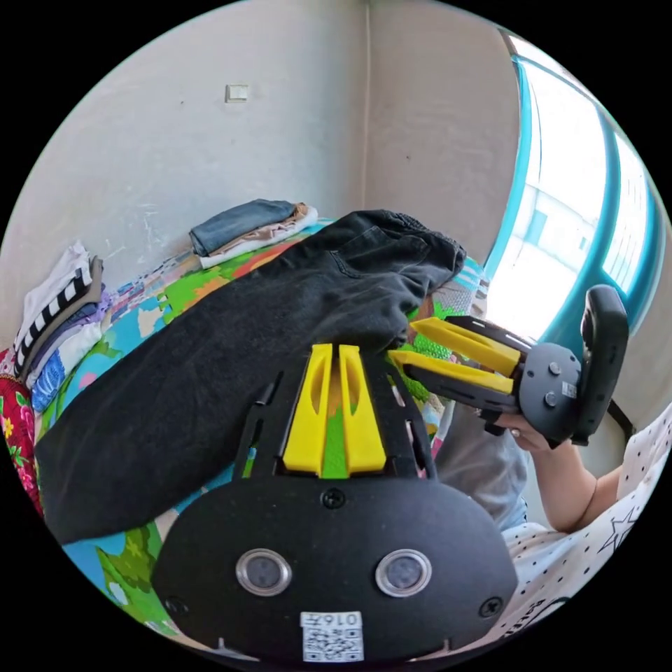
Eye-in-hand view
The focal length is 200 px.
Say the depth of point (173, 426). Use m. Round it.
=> roughly 0.21 metres
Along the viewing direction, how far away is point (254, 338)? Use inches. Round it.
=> roughly 12 inches
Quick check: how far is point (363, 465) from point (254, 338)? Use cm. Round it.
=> roughly 29 centimetres
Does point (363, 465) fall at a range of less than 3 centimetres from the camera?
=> no
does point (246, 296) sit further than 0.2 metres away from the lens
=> yes
